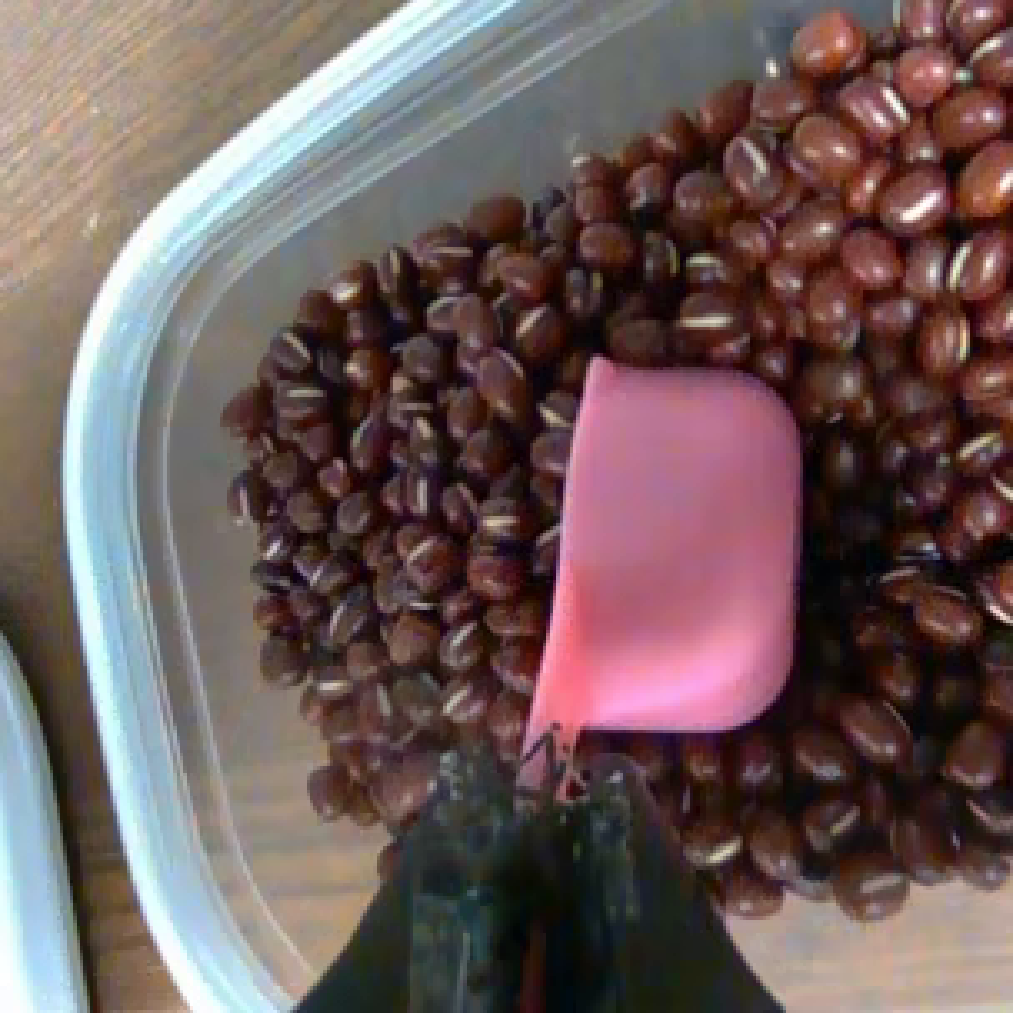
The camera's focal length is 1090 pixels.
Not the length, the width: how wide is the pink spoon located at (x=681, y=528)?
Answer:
0.024 meters
